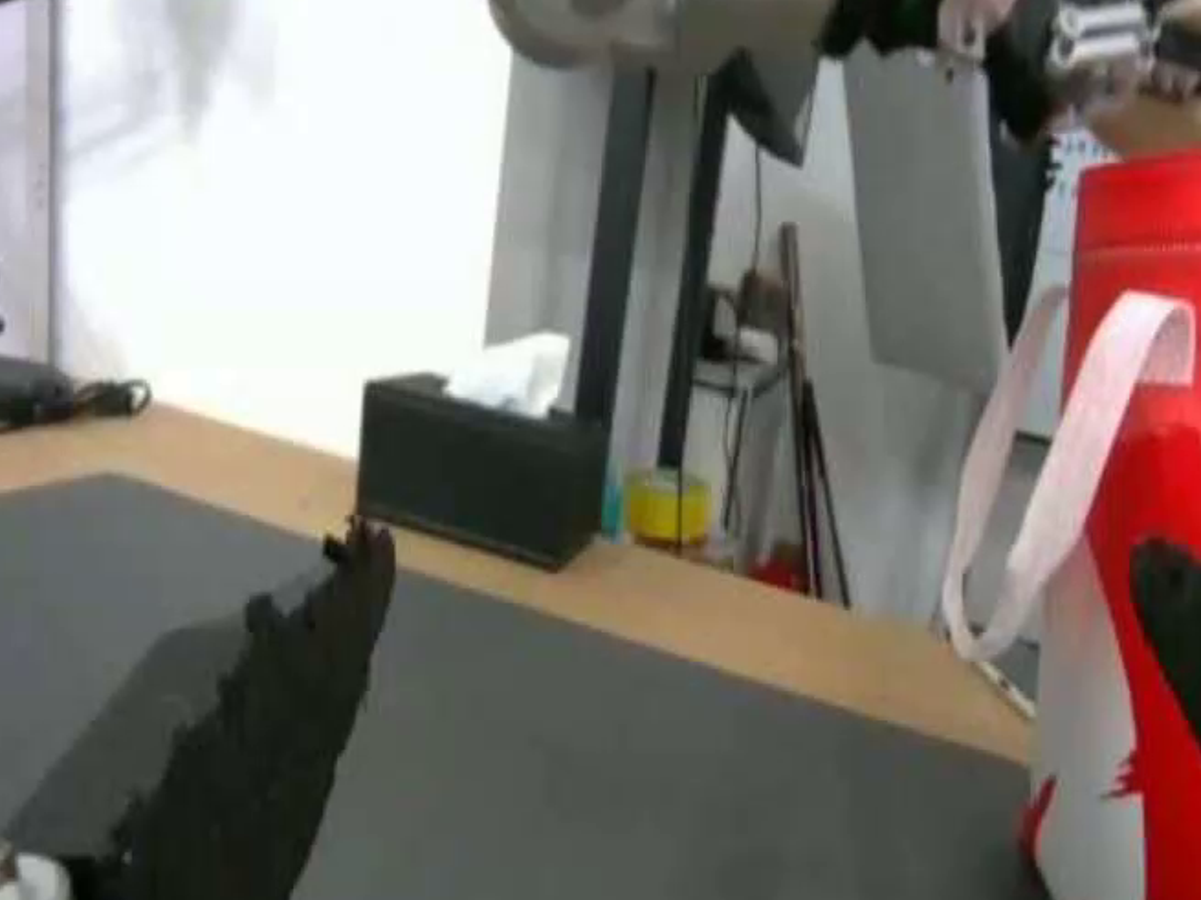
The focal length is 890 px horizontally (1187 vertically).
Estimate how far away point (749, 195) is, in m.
2.973
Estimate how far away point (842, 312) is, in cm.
305.8
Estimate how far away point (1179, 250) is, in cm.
31.0
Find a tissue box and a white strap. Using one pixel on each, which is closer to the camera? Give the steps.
Tissue box: pixel (503, 482), depth: about 76.5 cm
White strap: pixel (1145, 345), depth: about 29.9 cm
Compare the depths: 29.9 < 76.5
Answer: white strap
